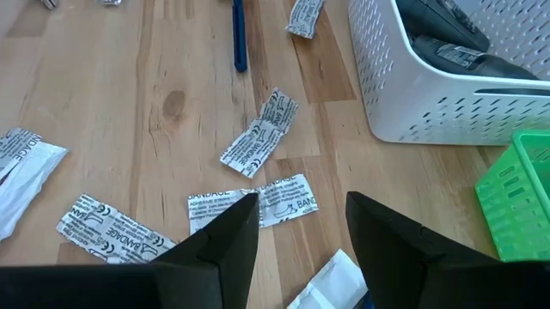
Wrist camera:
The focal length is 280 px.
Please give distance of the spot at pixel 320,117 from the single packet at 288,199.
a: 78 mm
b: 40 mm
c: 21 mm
a
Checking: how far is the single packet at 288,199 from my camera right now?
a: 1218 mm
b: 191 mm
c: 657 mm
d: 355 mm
b
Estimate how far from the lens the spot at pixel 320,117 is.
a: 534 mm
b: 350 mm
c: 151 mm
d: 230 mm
d
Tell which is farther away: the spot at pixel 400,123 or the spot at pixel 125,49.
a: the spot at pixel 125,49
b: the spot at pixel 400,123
a
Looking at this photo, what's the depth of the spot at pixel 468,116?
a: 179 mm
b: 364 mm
a
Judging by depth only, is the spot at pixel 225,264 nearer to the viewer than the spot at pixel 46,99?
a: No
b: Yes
b
